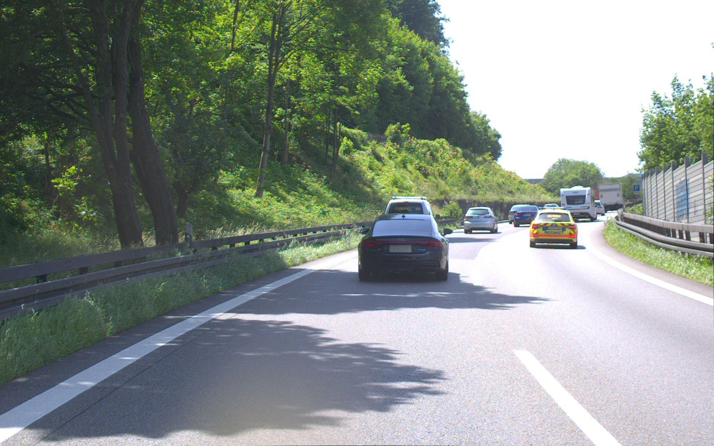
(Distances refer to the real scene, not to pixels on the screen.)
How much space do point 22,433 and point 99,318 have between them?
565 cm

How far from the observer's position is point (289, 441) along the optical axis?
8395 mm

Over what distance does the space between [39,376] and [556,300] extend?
1215 cm

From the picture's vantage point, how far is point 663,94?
65584 mm

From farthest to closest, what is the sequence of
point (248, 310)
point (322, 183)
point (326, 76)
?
point (322, 183) → point (326, 76) → point (248, 310)

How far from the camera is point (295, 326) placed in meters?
16.5

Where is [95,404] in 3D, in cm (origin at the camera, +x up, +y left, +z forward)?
(-142, 200, 982)

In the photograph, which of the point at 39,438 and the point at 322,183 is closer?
the point at 39,438

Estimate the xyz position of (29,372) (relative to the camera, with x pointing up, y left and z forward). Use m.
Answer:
(-1.38, 2.92, 11.45)

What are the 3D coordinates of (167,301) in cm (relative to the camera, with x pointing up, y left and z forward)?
(-115, 262, 1782)

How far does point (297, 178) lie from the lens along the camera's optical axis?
71.5 metres

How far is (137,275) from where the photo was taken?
18887 mm

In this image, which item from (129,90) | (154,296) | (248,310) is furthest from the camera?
(129,90)

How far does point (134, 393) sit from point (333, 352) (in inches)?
139

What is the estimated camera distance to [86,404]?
32.2 feet

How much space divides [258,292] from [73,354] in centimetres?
988

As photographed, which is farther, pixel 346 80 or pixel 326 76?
pixel 346 80

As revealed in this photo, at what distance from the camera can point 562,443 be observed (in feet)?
27.8

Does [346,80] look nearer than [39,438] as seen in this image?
No

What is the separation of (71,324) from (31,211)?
29.2m

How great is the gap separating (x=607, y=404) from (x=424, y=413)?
162cm

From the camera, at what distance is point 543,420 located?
952cm

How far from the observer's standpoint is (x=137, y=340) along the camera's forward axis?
14625 mm
